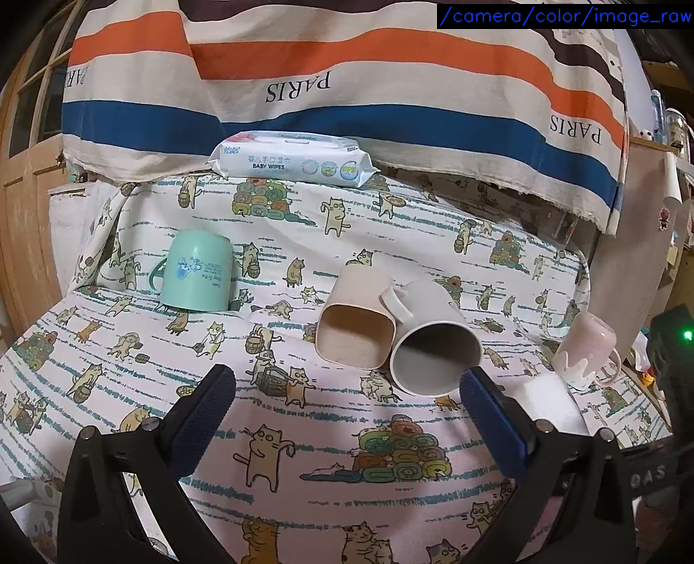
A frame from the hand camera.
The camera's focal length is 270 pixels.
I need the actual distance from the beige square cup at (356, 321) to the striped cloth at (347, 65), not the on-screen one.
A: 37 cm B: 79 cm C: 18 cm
A
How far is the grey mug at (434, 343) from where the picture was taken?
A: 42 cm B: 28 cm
B
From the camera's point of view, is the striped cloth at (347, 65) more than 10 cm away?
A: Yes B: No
A
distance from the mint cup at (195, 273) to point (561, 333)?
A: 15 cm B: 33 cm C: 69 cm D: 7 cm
C
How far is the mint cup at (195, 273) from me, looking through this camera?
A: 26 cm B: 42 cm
A
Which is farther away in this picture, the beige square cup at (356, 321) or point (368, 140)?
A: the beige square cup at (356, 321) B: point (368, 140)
B
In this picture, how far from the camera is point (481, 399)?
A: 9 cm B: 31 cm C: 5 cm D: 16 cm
A
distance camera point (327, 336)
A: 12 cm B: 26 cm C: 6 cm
B
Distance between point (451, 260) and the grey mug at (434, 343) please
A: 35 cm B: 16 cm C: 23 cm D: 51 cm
B
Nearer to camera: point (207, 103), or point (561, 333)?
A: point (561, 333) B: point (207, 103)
B
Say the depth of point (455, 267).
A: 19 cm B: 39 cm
B
